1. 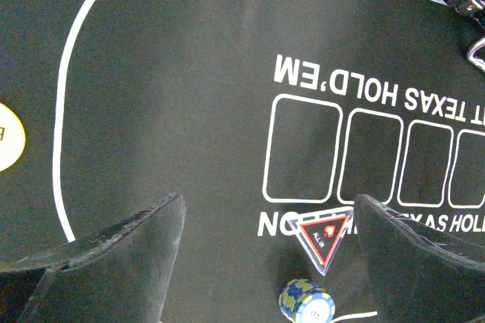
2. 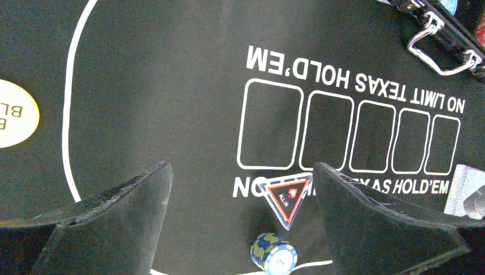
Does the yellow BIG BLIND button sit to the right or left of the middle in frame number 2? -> Left.
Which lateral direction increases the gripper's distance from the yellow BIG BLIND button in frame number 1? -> Right.
